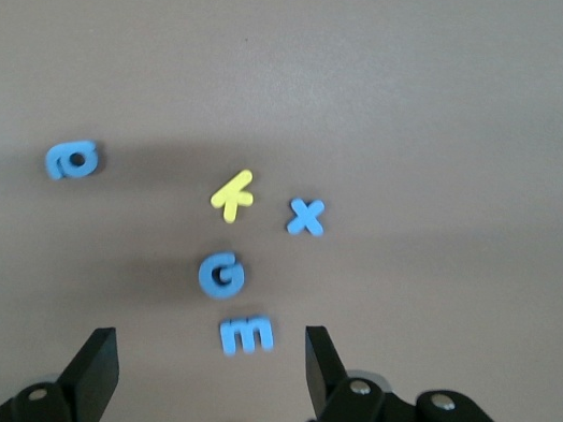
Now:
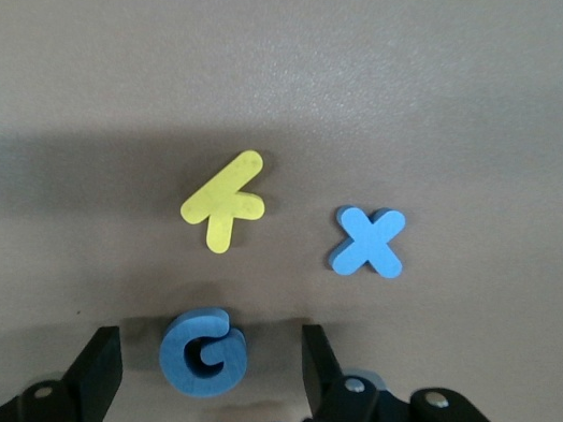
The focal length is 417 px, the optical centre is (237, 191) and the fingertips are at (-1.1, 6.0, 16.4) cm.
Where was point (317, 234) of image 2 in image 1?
[280, 212]
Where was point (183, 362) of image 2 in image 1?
[210, 279]
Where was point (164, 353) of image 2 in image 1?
[201, 275]
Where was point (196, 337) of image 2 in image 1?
[217, 265]
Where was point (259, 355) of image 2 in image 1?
[250, 276]
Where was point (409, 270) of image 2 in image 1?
[327, 232]
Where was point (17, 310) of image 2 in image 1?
[124, 251]
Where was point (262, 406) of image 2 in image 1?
[252, 305]
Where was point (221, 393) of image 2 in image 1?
[231, 296]
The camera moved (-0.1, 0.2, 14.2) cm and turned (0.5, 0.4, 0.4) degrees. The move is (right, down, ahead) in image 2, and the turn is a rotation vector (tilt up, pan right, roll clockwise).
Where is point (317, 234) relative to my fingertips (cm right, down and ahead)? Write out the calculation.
In image 1: (280, 212)
Lens distortion: small
Without the rotation = (280, 212) rotated by (-0.5, -0.4, -0.4) degrees = (277, 215)
Disparity in x = 277 - 317 = -40 px
Pixels from centre = 277 - 237 = 40 px
Depth = (focal length * move right - pixels from centre * move ahead) / disparity = (417 * (-0.1) - 40 * 14.2) / (-40) = (-41.7 - 568) / (-40) = -609.7 / (-40) = 15.2 cm
Right of the camera = (x - centre x) * depth / focal length = (317 - 237) * 15.2 / 417 = 2.9 cm
Down from the camera = (y - centre y) * depth / focal length = (234 - 191) * 15.2 / 417 = 1.6 cm
Offset = (right, down, depth) - fingertips = (2.9, 1.6, 15.2) - (-1.1, 6.0, 16.4) = (4.0, -4.4, -1.2) cm
Between the fingers? no
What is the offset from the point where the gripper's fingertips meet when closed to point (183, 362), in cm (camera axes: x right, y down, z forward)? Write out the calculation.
In image 1: (210, 279)
Lens distortion: small
Without the rotation = (210, 279) rotated by (-0.5, -0.4, -0.4) degrees = (208, 283)
Disparity in y = 283 - 362 = -79 px
Pixels from centre = 283 - 191 = 92 px
Depth = (focal length * move down - pixels from centre * move ahead) / disparity = (417 * 0.2 - 92 * 14.2) / (-79) = (83.4 - 1306.4) / (-79) = -1223 / (-79) = 15.5 cm
Right of the camera = (x - centre x) * depth / focal length = (183 - 237) * 15.5 / 417 = -2.0 cm
Down from the camera = (y - centre y) * depth / focal length = (362 - 191) * 15.5 / 417 = 6.4 cm
Offset = (right, down, depth) - fingertips = (-2.0, 6.4, 15.5) - (-1.1, 6.0, 16.4) = (-0.9, 0.4, -0.9) cm
Between the fingers? yes
